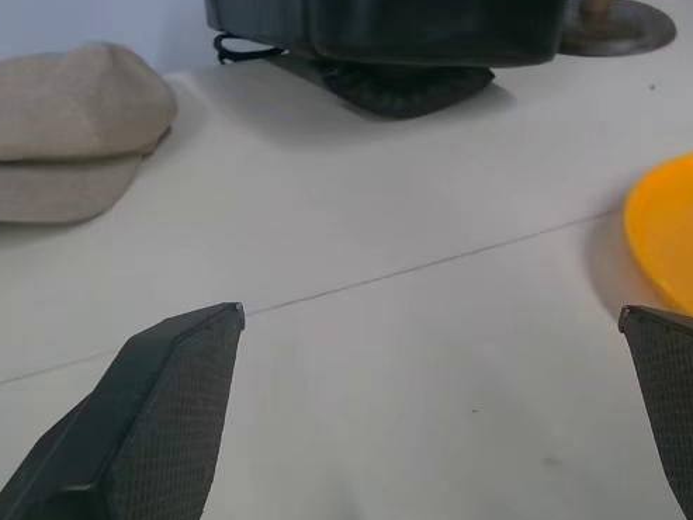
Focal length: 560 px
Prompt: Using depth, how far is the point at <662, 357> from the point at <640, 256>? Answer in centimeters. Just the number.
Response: 19.0

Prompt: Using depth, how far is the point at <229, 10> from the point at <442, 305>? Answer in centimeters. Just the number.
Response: 40.0

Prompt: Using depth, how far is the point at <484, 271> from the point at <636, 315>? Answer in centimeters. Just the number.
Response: 20.1

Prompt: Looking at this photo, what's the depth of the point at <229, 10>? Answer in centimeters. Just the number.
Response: 53.9

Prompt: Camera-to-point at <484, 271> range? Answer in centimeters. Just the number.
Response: 29.4

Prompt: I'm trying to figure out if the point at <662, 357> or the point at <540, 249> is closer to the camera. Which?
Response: point at <662, 357>

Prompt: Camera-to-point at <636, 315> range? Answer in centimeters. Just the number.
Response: 9.5

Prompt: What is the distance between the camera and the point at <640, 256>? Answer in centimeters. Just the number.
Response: 25.4

